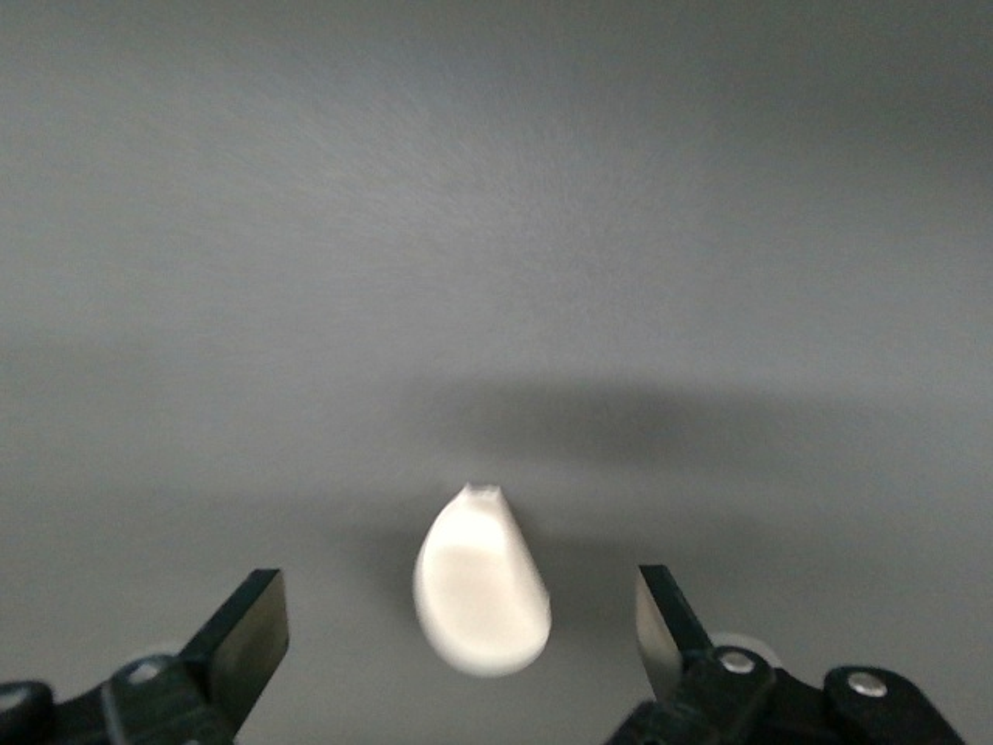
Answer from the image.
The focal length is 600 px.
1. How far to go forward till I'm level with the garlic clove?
Approximately 68 millimeters.
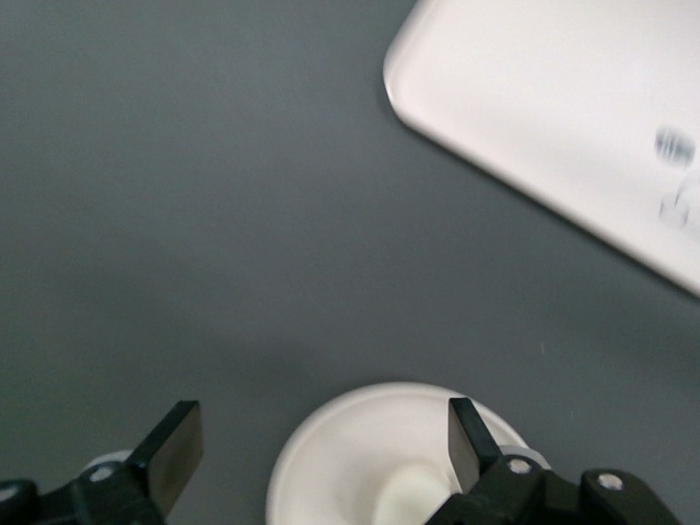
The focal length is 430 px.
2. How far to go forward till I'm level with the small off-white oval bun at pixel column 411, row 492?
Approximately 134 millimeters.
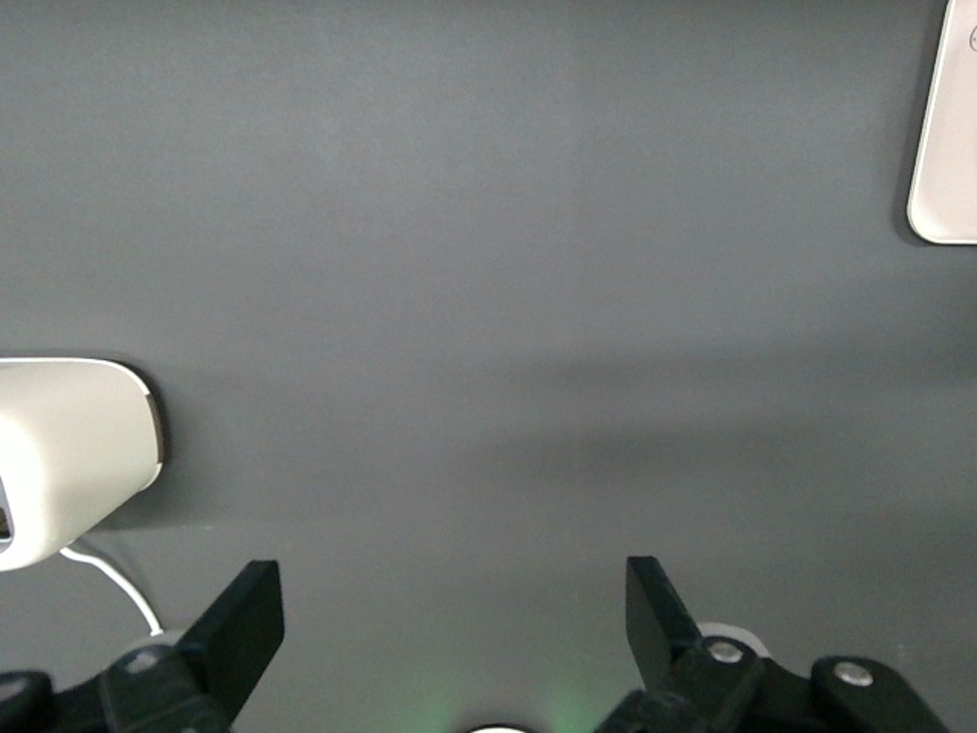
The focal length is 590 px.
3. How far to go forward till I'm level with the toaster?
Approximately 281 millimeters.
